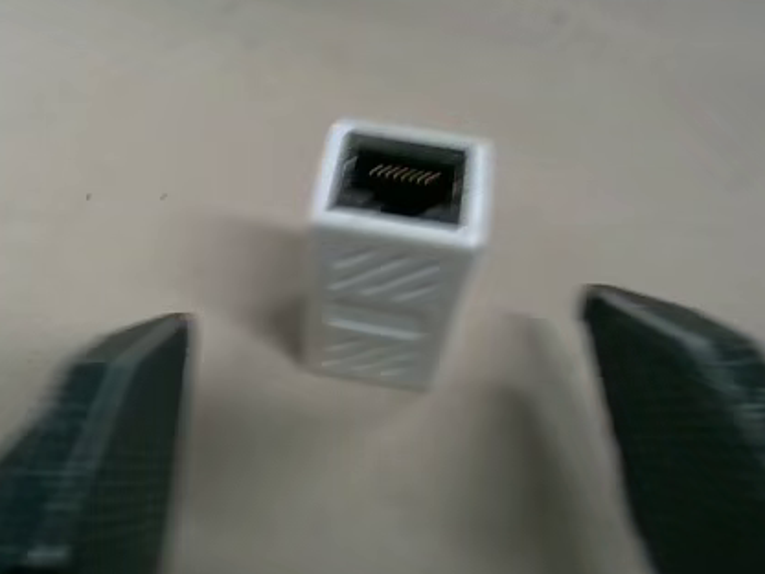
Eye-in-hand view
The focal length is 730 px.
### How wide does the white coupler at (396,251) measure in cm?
Approximately 1.9 centimeters.

